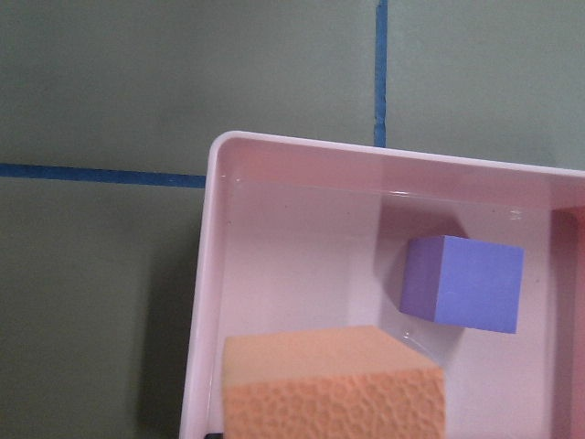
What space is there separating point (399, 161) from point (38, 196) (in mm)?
267

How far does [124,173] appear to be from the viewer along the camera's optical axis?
33.1cm

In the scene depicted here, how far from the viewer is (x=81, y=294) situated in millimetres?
322

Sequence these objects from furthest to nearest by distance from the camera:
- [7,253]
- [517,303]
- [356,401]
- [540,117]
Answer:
[540,117] > [7,253] > [517,303] > [356,401]

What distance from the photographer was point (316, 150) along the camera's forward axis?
0.829ft

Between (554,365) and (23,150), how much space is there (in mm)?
466

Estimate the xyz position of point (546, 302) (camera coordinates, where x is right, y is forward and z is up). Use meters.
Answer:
(0.218, 0.366, -0.069)

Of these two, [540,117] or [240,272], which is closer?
[240,272]

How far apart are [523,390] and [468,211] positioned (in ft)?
0.52

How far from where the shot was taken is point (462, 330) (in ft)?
1.16

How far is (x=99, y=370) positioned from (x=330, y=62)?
0.31m

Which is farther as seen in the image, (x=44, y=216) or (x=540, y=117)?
(x=540, y=117)

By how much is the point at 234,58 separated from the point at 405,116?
0.15 metres

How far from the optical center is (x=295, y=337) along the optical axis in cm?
15.7

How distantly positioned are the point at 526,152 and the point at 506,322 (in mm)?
164

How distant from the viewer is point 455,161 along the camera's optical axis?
257mm

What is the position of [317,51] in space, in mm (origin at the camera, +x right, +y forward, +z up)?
(21, 358, 143)

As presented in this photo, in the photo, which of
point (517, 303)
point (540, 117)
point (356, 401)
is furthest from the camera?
point (540, 117)

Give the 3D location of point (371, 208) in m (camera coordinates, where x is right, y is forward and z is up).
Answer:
(0.065, 0.352, 0.012)

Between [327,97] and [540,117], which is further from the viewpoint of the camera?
[540,117]

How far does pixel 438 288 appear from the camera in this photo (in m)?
0.29

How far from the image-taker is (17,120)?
0.32 meters

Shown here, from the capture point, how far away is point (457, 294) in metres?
0.29
